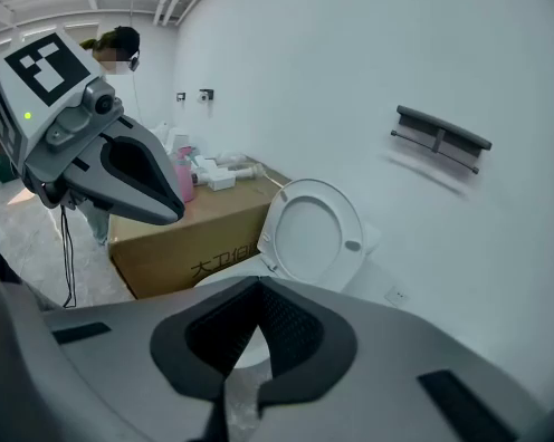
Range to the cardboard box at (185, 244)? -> Its depth is about 0.506 m.
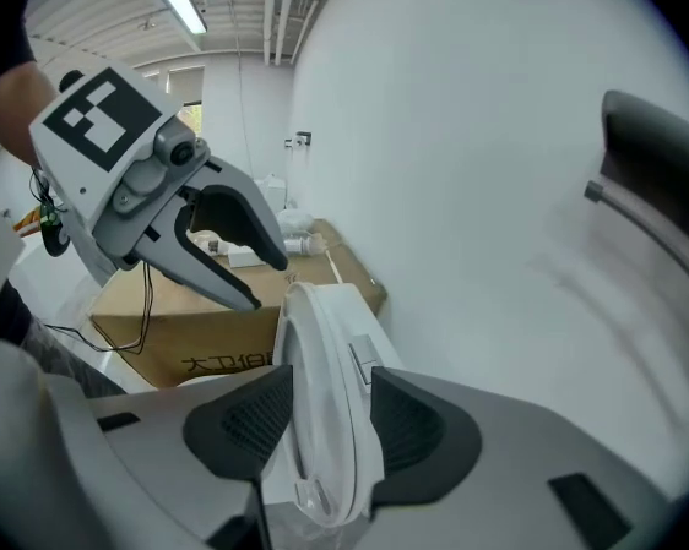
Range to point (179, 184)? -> Its depth is about 0.096 m.
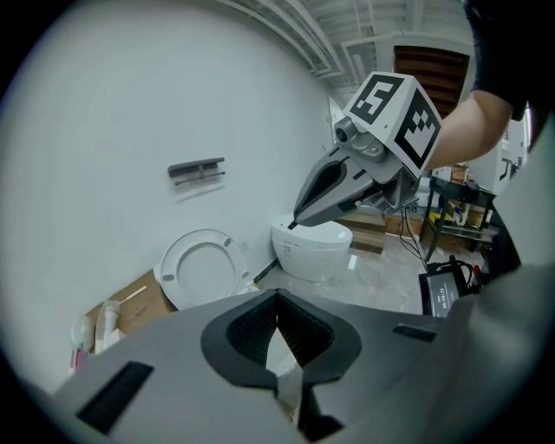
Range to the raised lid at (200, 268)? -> Its depth is about 0.495 m.
